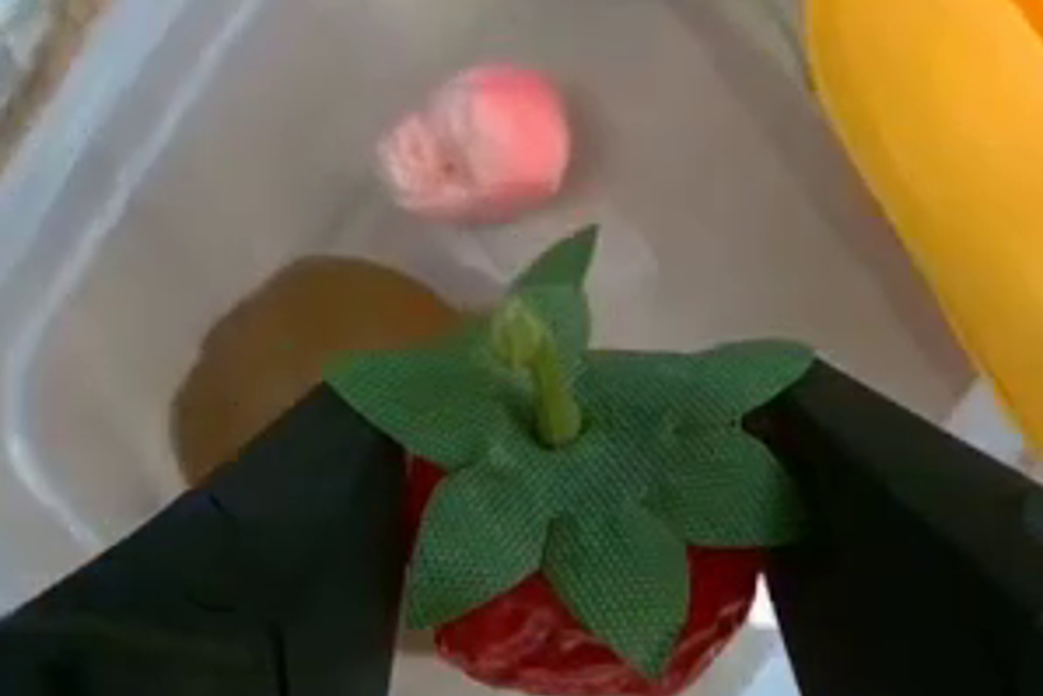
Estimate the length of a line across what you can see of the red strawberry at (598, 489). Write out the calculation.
Real span: about 3.7 cm
Edges: (357, 354), (756, 579)
Span in pixels = sqrt((756 - 357)^2 + (579 - 354)^2) = 458 px
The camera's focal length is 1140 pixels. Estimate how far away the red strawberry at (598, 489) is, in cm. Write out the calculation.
Depth = focal length * real span / span in pixels = 1140 * 3.7 / 458 = 9.2 cm
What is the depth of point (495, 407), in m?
0.090
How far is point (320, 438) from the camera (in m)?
0.083
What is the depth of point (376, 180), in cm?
21.2
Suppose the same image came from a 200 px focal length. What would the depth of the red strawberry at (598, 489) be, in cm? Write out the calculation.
Depth = focal length * real span / span in pixels = 200 * 3.7 / 458 = 1.6 cm
